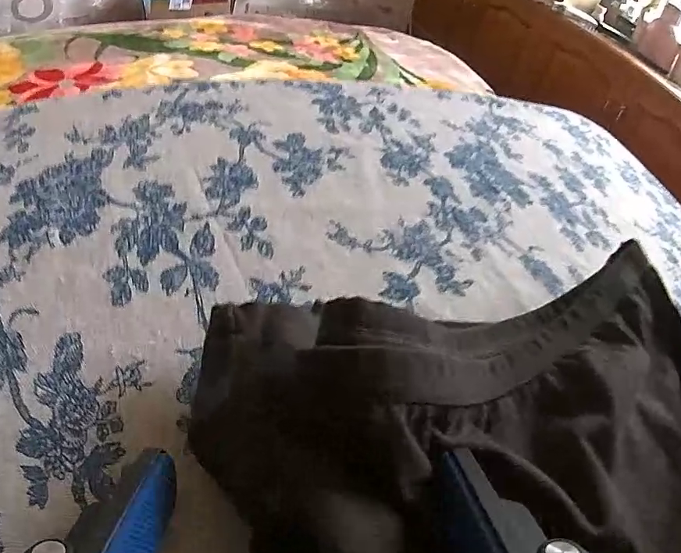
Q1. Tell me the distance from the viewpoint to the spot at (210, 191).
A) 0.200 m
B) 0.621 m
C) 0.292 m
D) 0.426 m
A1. A

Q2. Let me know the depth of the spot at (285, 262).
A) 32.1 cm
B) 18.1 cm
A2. B

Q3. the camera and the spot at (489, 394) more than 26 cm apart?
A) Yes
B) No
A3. B

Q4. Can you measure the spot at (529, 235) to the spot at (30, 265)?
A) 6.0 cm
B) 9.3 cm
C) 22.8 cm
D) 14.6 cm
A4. C

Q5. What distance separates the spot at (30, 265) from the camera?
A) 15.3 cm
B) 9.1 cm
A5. A

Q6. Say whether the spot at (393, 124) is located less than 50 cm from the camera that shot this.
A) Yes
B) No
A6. A

